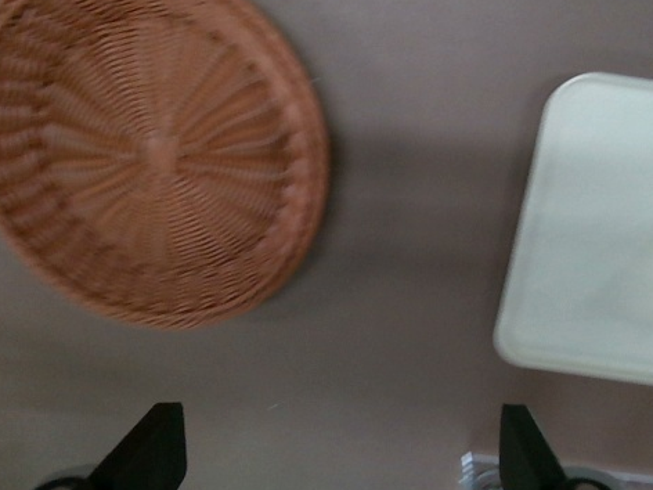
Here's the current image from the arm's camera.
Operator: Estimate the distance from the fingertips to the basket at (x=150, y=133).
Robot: 37.2 cm
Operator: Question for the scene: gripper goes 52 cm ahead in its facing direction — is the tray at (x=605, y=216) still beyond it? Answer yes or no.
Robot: no
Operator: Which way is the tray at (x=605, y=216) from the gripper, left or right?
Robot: right
